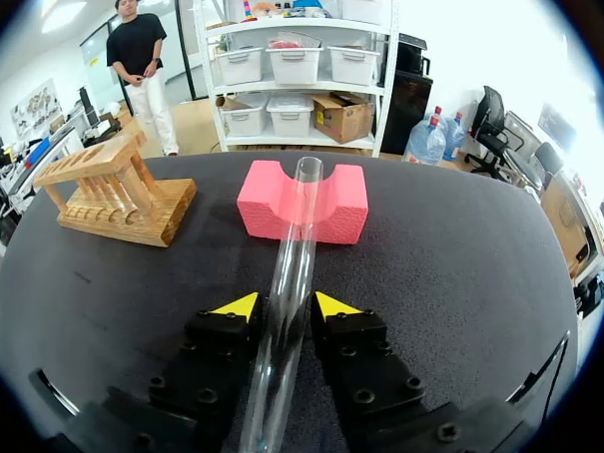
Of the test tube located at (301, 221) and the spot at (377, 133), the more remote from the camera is the spot at (377, 133).
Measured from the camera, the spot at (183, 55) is one hundred ninety-seven centimetres away.
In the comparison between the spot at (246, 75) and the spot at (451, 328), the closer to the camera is the spot at (451, 328).
